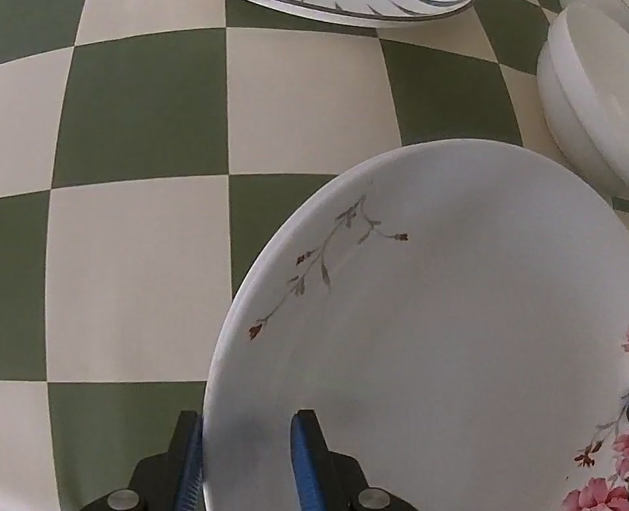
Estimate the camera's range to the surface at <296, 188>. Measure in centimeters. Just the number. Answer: 16.5
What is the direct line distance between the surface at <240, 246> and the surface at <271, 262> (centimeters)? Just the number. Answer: 3.8
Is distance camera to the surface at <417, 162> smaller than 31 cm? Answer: yes
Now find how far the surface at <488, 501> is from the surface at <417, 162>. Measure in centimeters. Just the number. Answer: 15.6
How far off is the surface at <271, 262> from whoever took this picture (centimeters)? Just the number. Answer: 12.2
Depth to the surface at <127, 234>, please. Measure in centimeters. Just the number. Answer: 14.8
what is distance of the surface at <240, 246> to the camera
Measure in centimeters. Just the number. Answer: 15.6
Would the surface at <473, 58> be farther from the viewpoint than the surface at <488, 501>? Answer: yes
